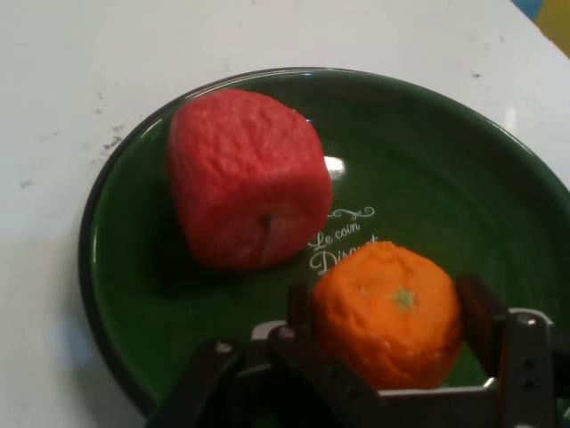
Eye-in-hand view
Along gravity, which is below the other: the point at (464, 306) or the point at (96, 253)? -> the point at (96, 253)
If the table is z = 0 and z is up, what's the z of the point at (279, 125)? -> 64 millimetres
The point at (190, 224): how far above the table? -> 40 millimetres
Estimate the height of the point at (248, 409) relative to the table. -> 81 millimetres
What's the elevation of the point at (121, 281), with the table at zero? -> 17 millimetres
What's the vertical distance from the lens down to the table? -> 212 millimetres
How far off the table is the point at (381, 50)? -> 0 millimetres
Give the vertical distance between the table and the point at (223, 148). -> 63 millimetres
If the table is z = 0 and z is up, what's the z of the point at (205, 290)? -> 0 millimetres
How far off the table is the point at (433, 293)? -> 70 millimetres
